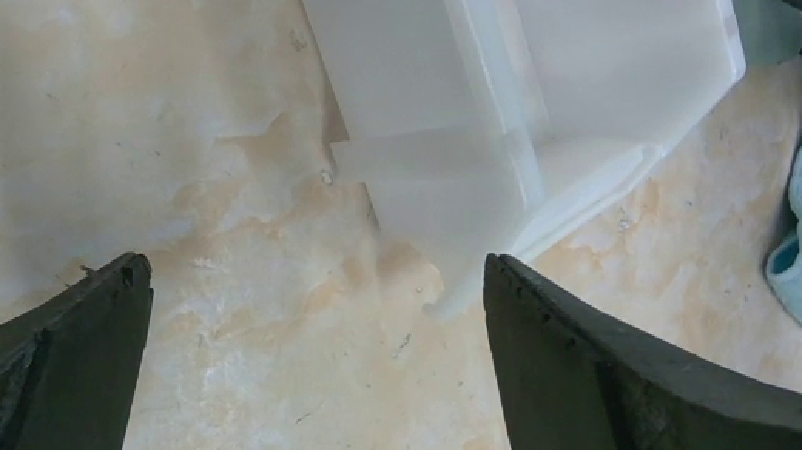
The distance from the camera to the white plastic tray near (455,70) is 17.3cm.
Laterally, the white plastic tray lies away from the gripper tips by 3.6cm right.
